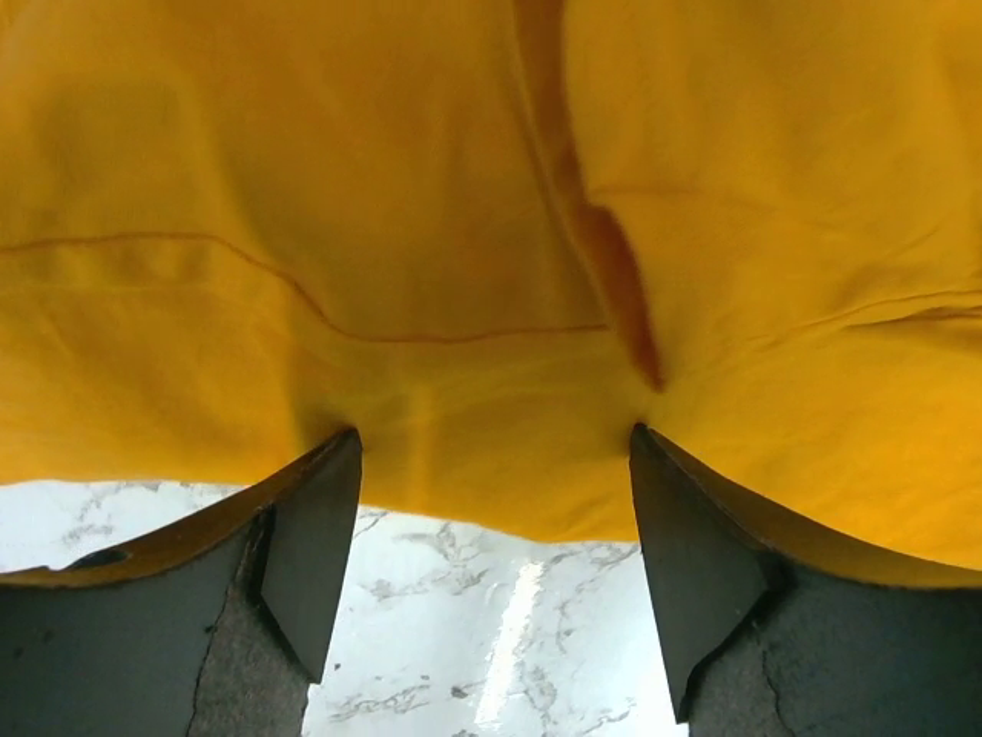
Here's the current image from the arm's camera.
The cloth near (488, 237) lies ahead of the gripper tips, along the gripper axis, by 0.7 in.
